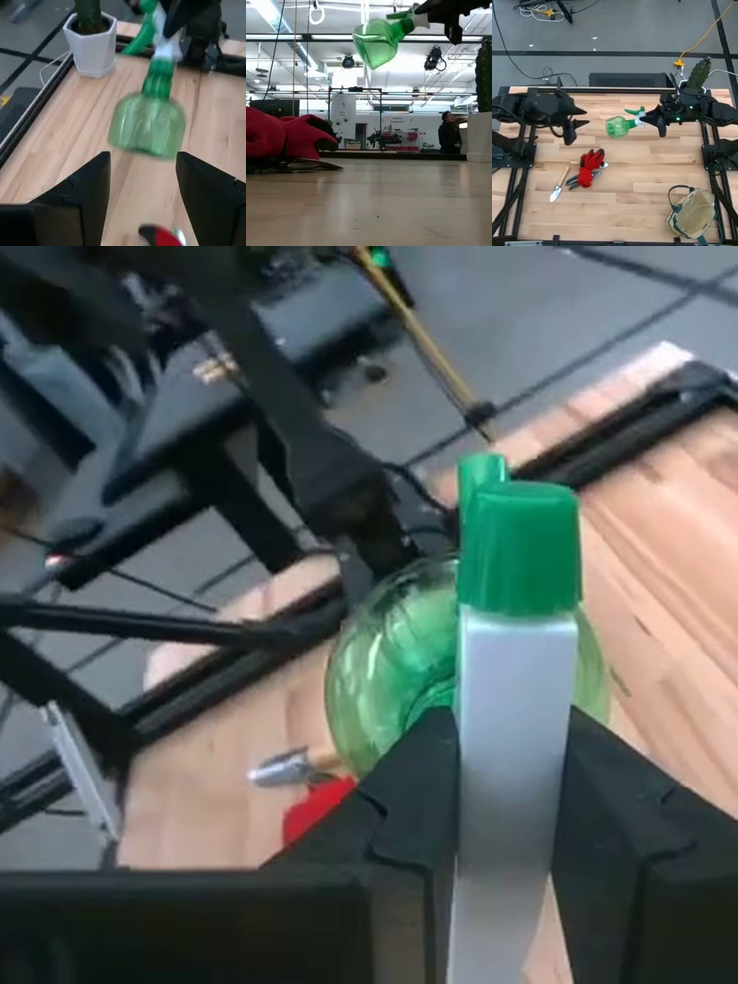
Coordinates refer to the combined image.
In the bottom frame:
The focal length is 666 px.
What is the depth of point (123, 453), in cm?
126.3
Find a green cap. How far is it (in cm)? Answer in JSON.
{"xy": [515, 544], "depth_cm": 8.2}
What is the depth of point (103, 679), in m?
2.77
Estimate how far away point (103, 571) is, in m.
1.11
